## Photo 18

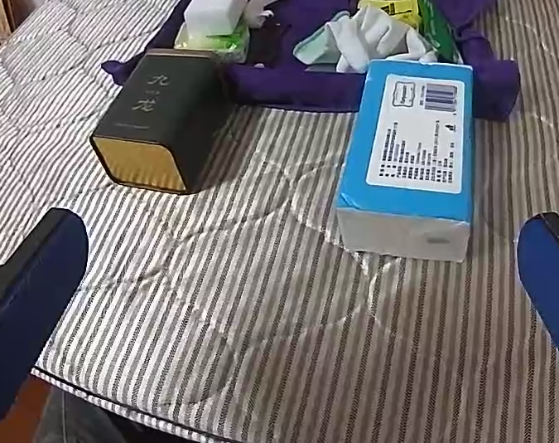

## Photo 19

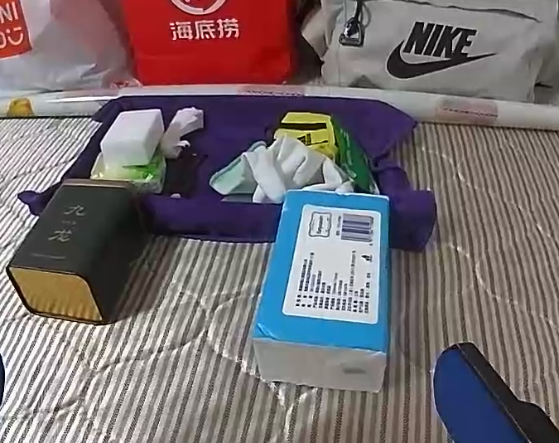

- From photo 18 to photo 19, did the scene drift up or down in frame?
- Down
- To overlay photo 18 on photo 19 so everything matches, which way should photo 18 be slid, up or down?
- Down
